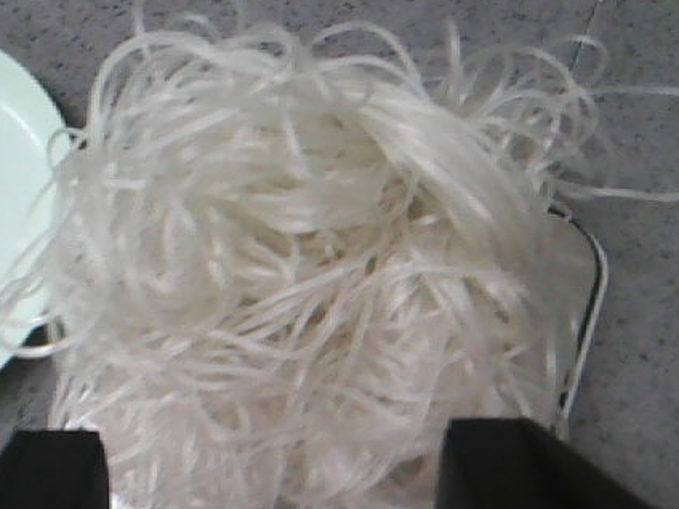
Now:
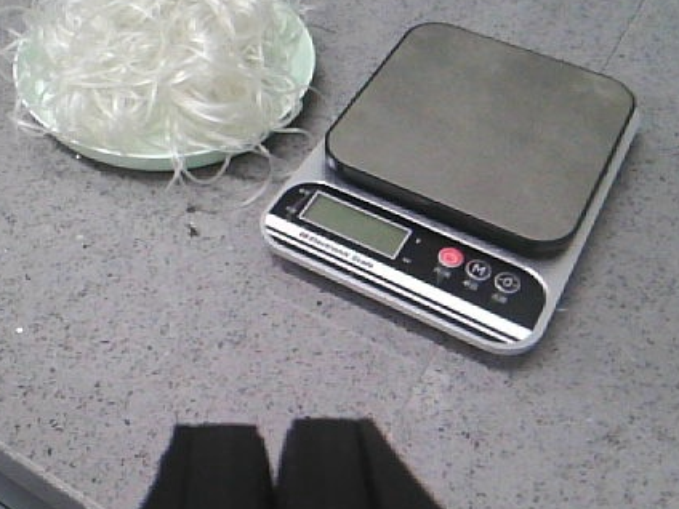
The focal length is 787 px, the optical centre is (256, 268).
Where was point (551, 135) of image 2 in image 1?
hidden
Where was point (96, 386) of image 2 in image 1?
out of view
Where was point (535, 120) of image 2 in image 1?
hidden
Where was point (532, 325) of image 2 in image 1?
out of view
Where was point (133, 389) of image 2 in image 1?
out of view
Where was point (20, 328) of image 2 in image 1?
out of view
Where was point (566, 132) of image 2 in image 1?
hidden
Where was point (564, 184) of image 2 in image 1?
hidden
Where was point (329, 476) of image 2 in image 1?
on the gripper
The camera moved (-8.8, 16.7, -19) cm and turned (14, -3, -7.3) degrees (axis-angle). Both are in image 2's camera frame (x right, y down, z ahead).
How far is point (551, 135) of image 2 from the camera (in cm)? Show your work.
Same point in image 1: hidden, so can't triangulate
Depth by eye ≈ 42.0 cm
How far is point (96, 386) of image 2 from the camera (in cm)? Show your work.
Same point in image 1: out of view, so can't triangulate
Depth by eye ≈ 36.5 cm
